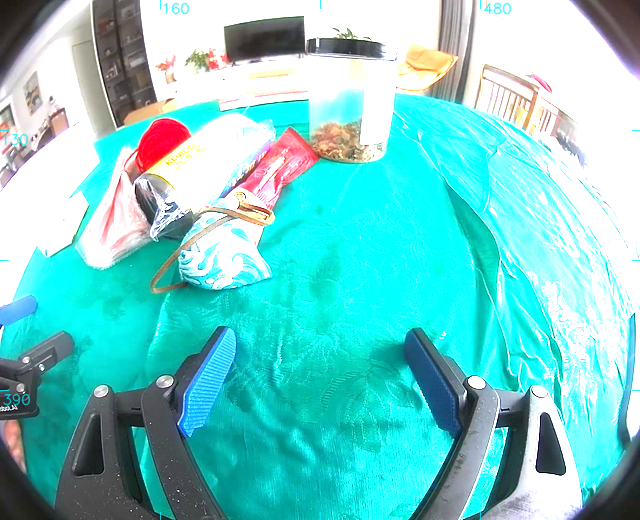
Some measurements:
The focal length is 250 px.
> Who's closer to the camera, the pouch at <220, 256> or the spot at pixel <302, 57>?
the pouch at <220, 256>
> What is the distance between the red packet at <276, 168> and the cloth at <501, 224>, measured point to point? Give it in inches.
7.5 in
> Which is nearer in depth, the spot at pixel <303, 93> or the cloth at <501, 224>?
the cloth at <501, 224>
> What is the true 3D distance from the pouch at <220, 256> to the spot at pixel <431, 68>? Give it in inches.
88.0 in
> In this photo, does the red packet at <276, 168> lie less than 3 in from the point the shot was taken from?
no
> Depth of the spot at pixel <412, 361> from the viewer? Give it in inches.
3.9 in
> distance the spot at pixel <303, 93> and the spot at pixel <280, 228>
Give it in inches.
13.0 in
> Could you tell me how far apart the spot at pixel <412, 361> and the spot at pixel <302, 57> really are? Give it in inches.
114.9 in
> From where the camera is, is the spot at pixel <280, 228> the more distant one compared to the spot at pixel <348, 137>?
no
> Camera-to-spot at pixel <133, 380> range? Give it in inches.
3.8 in
